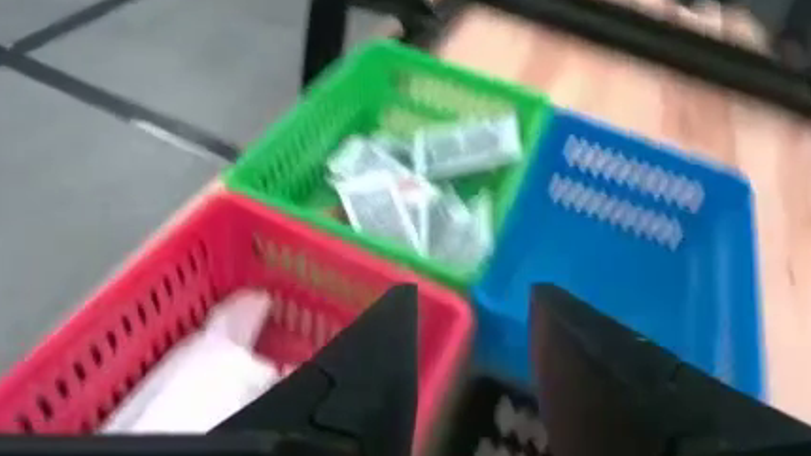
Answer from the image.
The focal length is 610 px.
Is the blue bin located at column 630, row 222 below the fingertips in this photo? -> No
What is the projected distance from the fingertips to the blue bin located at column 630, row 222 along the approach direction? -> ~22.8cm
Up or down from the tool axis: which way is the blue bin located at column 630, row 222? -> Down
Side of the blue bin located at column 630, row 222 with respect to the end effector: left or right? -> Right
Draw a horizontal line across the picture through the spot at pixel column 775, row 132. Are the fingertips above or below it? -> Below
